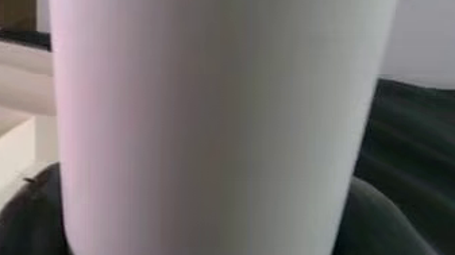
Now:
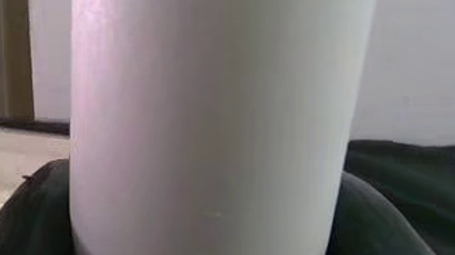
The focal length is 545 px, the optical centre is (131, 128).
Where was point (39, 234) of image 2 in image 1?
on the gripper
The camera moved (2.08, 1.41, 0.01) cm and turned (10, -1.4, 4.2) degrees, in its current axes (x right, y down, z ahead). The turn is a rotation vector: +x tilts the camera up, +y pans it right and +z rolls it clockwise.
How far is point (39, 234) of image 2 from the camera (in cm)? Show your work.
Match in image 1: it moves with the camera, so can't triangulate
Depth ≈ 6.8 cm
